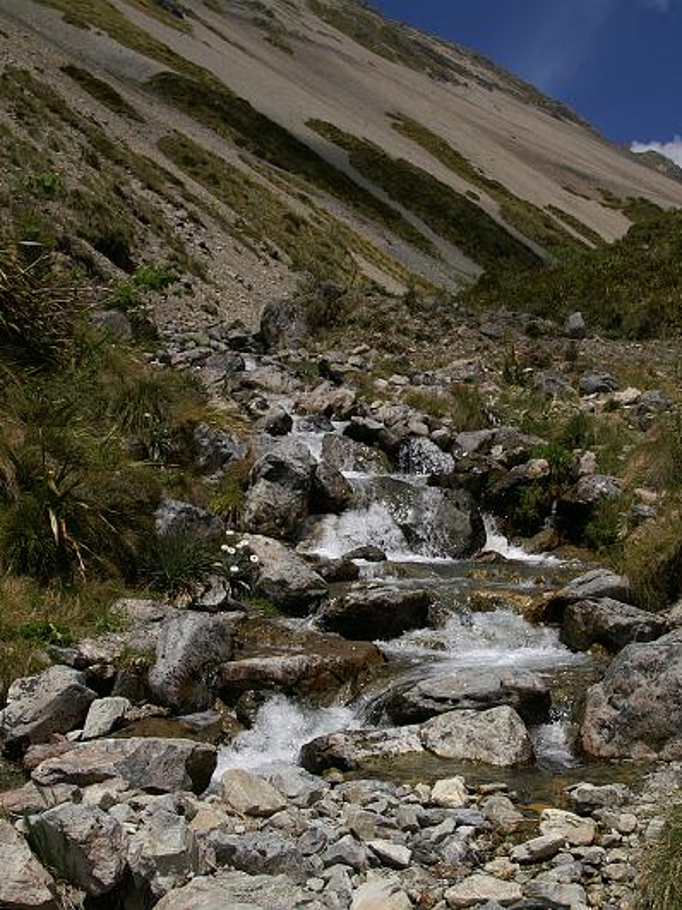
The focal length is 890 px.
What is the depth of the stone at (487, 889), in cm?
424.2
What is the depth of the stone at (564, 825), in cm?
490.2
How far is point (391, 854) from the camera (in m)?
4.609
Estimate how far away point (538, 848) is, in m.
4.645
